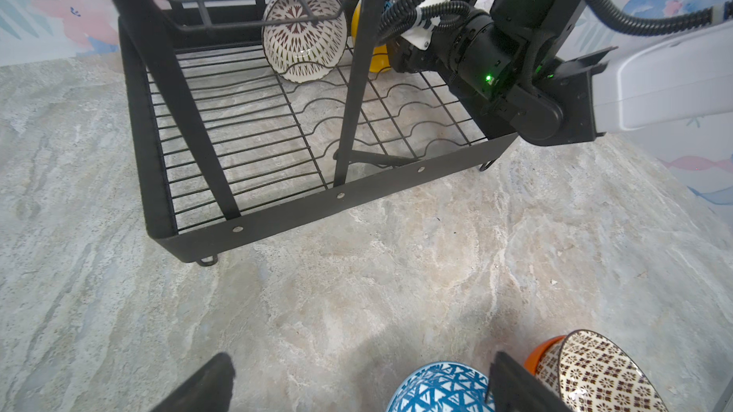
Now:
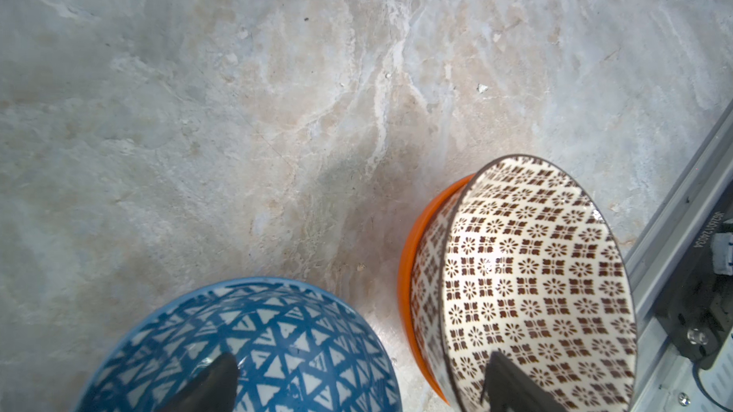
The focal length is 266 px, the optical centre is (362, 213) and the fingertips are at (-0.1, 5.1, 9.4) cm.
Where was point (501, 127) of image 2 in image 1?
[569, 309]
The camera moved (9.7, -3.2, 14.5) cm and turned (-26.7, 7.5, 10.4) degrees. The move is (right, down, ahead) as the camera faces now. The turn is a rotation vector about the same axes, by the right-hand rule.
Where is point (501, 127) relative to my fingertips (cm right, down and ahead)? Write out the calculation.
Match in image 1: (569, 309)
Lens distortion: small, but non-square pixels can throw off triangulation
Depth by eye ≈ 20.2 cm
Right of the camera ≈ 10.6 cm
Down from the camera ≈ -6.1 cm
From the fingertips = (right, down, depth) − fingertips = (10.6, -6.1, 20.2) − (-0.1, 5.1, 9.4) = (10.7, -11.2, 10.8) cm
Between the fingers? no
